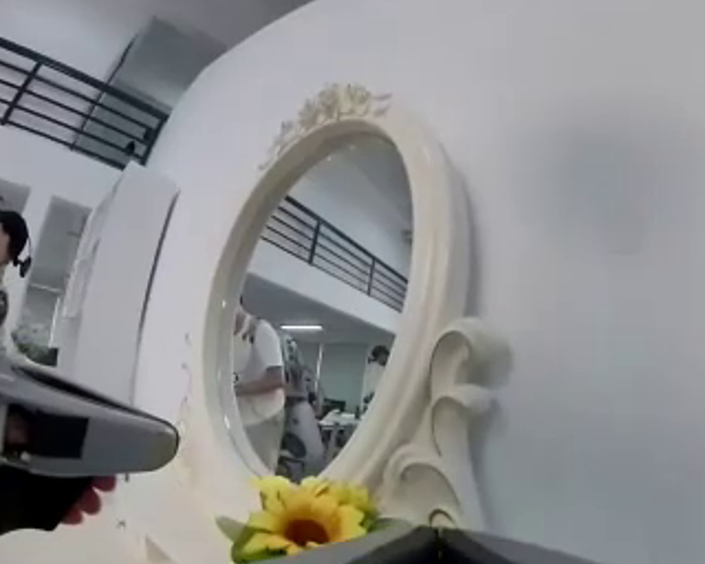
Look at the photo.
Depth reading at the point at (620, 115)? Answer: 11 inches
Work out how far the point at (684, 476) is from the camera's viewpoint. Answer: 6 inches
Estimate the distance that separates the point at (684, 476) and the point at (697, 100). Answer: 16 inches
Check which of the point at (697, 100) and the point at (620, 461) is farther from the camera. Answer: the point at (697, 100)
